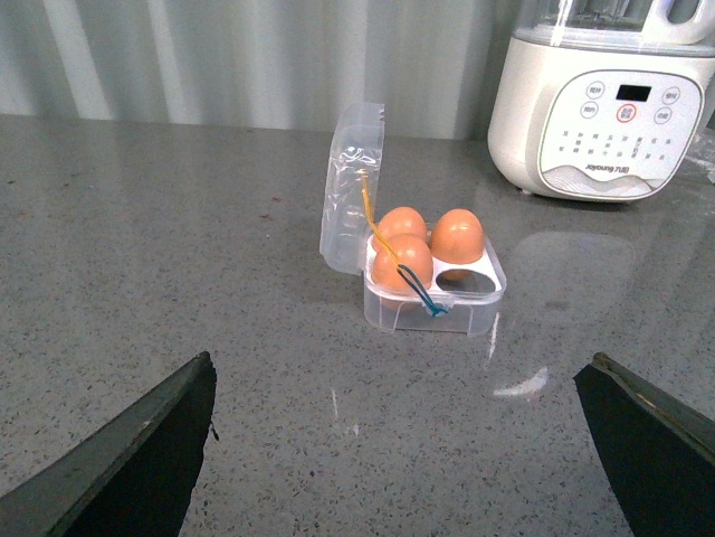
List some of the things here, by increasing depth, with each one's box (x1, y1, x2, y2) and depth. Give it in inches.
- clear plastic egg carton: [320, 103, 506, 337]; 11.7 in
- brown egg: [372, 234, 433, 294]; 11.9 in
- brown egg: [430, 209, 485, 280]; 12.8 in
- brown egg: [372, 207, 427, 252]; 13.3 in

